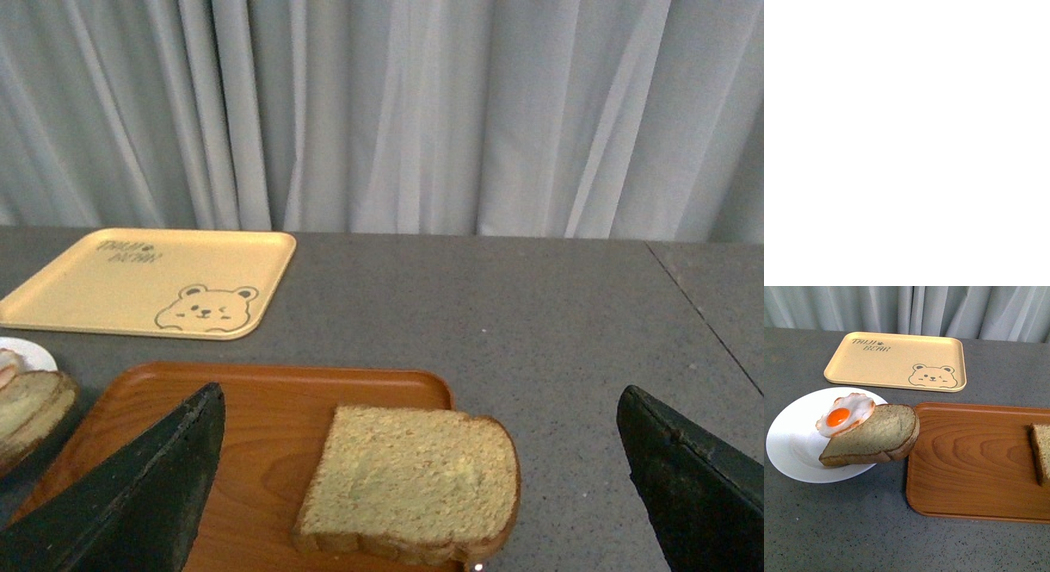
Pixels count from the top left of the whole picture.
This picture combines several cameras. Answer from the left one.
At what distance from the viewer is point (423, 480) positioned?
327mm

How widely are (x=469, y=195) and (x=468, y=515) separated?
0.458 metres

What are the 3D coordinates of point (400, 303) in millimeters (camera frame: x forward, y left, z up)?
(550, -21, -14)

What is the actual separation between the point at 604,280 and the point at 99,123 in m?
0.699

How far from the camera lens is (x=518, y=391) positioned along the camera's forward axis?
434mm

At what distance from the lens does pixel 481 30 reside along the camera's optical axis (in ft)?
1.781

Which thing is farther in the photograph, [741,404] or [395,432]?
[741,404]

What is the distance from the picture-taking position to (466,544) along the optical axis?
0.944 feet

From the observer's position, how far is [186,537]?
84mm

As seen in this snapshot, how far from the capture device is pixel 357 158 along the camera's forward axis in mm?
626

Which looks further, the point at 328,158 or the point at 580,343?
the point at 328,158

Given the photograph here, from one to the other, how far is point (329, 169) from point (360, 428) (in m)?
0.396

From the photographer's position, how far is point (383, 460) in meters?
0.345

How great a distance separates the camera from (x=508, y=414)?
0.412 meters

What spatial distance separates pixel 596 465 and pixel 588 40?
0.437m

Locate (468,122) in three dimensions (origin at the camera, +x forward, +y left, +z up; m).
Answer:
(0.605, -0.110, 0.217)

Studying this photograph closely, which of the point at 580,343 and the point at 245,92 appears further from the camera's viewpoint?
the point at 245,92
